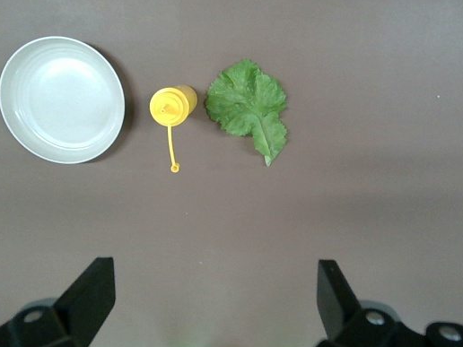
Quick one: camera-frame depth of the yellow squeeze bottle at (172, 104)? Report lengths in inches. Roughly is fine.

It's roughly 16 in from the lens.

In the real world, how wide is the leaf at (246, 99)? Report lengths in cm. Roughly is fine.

Maybe 14 cm.

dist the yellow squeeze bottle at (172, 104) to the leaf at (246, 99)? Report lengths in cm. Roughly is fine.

It comes to 16 cm.

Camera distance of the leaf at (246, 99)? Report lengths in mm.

It's about 545 mm away.

